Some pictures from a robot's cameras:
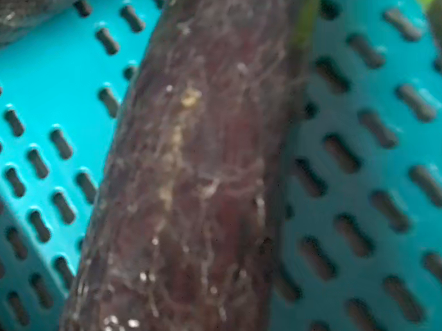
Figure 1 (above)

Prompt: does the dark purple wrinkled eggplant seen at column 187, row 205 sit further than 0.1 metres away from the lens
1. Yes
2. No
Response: 2. No

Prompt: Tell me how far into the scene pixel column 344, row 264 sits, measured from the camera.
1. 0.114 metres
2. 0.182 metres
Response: 1. 0.114 metres

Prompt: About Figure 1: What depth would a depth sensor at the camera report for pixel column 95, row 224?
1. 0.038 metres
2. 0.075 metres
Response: 2. 0.075 metres

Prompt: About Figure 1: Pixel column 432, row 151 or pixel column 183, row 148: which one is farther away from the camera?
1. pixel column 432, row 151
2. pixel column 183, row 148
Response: 1. pixel column 432, row 151

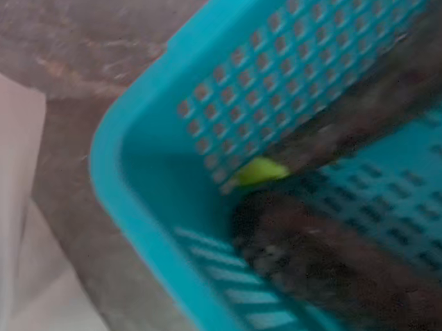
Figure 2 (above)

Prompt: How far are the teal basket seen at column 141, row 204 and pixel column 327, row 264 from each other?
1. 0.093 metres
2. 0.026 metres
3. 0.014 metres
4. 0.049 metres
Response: 1. 0.093 metres

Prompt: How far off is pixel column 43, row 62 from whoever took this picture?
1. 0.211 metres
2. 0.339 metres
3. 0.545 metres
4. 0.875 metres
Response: 2. 0.339 metres

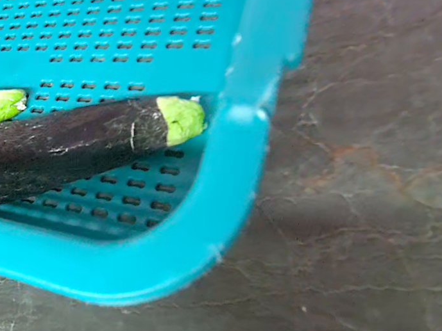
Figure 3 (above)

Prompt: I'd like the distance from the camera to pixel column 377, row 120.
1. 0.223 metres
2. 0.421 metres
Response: 1. 0.223 metres

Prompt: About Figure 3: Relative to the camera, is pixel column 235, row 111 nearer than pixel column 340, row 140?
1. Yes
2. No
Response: 1. Yes

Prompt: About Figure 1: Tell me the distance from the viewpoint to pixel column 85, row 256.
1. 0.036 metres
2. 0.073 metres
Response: 2. 0.073 metres

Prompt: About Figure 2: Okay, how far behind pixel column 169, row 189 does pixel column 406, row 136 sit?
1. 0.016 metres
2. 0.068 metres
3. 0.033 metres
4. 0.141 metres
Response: 2. 0.068 metres

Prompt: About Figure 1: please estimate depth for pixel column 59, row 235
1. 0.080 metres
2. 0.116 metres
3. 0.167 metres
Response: 2. 0.116 metres

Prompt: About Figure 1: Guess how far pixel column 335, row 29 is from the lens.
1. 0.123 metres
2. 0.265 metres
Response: 1. 0.123 metres

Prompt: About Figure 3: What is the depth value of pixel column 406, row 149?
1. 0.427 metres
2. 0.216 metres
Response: 2. 0.216 metres

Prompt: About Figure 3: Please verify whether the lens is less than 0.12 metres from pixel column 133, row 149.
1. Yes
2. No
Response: 2. No

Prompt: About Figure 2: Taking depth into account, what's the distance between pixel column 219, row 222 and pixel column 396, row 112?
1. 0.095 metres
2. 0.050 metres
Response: 1. 0.095 metres

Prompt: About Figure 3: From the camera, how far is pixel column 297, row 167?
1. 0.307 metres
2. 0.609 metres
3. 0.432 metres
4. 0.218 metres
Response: 4. 0.218 metres

